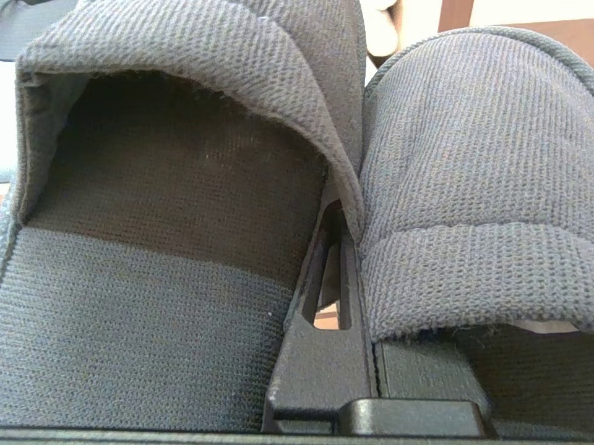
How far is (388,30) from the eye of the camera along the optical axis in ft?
2.026

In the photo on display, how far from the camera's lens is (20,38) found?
63.3 centimetres

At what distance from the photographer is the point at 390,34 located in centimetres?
62.2

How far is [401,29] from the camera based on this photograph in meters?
0.600

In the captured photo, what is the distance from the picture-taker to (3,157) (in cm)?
56.4

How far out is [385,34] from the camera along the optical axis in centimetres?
62.0
